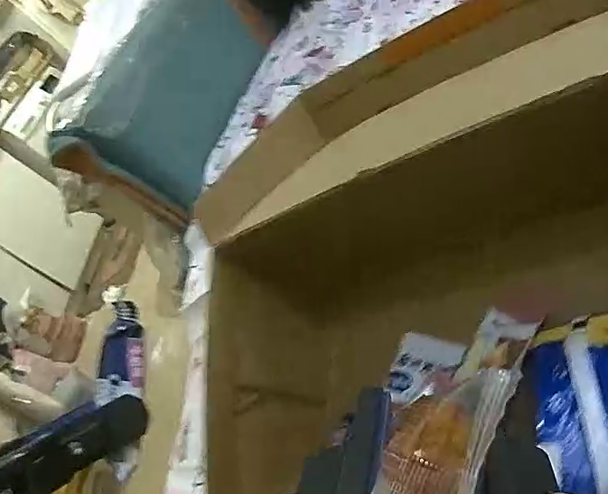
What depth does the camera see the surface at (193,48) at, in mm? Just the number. 783
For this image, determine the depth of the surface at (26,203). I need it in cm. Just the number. 254.4
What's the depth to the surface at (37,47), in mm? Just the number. 2781
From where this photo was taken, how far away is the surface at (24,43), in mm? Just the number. 2737
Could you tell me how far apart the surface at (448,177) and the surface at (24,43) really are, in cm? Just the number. 320.0
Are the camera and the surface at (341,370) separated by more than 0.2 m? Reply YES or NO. YES
